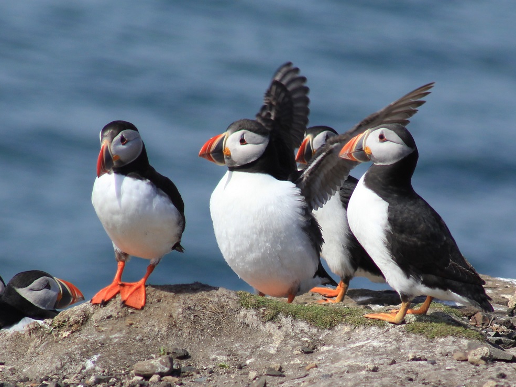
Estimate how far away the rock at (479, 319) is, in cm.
1320.3
